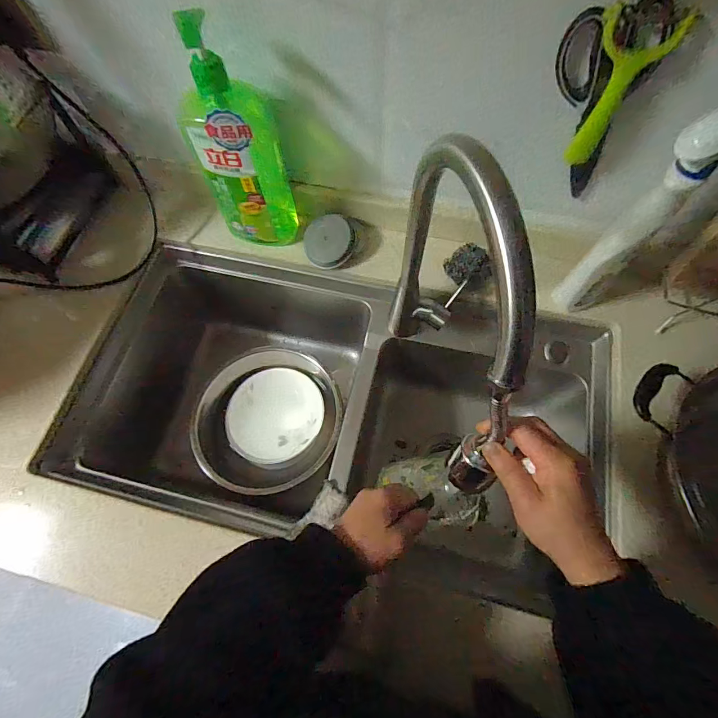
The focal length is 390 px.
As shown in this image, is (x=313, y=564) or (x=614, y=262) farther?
(x=614, y=262)

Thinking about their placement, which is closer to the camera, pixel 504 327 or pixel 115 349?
pixel 504 327

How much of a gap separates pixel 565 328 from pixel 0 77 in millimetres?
793

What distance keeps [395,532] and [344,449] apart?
19.2 cm

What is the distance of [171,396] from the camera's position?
68.9 centimetres

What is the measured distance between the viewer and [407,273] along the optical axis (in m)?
0.468

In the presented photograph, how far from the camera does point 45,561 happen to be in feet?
1.445

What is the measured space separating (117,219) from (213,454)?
1.343 ft

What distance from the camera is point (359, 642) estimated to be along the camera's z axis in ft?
1.302

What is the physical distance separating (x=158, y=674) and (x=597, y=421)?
1.813 ft

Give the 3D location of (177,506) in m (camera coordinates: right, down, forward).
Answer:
(-0.226, 0.183, 0.479)

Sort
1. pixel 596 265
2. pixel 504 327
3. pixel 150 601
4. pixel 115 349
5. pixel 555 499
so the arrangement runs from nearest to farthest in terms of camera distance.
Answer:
1. pixel 504 327
2. pixel 555 499
3. pixel 150 601
4. pixel 596 265
5. pixel 115 349

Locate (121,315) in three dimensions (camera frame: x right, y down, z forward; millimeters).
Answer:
(-359, -66, 582)

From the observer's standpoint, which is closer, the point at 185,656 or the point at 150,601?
the point at 185,656

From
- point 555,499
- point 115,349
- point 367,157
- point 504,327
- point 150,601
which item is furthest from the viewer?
point 115,349

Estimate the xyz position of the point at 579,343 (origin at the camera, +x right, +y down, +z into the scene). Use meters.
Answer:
(0.321, -0.023, 0.567)

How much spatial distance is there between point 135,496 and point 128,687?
9.74 inches

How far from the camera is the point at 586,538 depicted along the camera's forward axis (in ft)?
0.957

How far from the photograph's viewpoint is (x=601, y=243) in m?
0.460

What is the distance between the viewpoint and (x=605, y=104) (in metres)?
0.372

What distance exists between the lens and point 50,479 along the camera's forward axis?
0.476 m

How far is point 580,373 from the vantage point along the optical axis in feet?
1.856

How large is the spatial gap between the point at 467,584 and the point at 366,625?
0.395 ft
